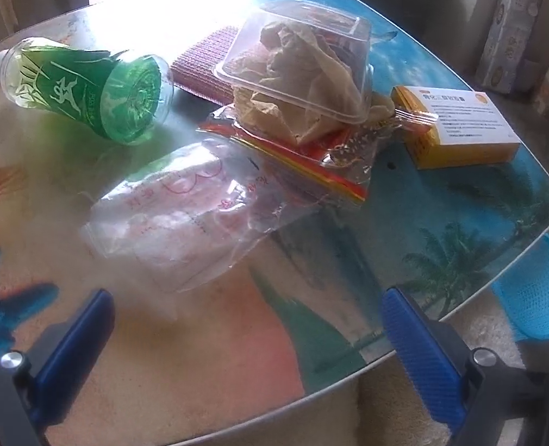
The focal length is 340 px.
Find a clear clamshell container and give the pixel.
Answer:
[297, 70]

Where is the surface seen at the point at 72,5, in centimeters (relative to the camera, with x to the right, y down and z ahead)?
(-61.8, -66.6, 73.0)

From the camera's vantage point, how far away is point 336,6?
409mm

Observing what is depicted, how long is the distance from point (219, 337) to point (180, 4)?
0.439 m

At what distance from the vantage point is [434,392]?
73mm

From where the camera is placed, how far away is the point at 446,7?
1080 mm

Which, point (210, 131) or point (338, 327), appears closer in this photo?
point (338, 327)

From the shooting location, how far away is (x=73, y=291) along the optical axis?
17.6 cm

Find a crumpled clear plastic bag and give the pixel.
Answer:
[193,217]

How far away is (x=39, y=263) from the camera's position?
0.181 m

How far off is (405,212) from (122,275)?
19.3 cm

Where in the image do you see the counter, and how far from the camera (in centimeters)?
(193, 375), 16.1 centimeters

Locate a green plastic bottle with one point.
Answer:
[85,98]

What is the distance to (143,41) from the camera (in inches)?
12.82

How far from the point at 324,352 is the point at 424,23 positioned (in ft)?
4.630

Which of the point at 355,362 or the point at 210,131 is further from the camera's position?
the point at 210,131

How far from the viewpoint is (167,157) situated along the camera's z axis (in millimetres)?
202

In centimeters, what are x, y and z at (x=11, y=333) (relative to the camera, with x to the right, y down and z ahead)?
(-16.3, 7.4, 15.4)

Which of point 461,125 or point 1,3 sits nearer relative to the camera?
point 461,125

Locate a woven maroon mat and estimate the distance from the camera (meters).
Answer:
[204, 65], 0.249 meters

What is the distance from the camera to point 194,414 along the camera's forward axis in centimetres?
15.0

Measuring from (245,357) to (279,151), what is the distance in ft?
0.374
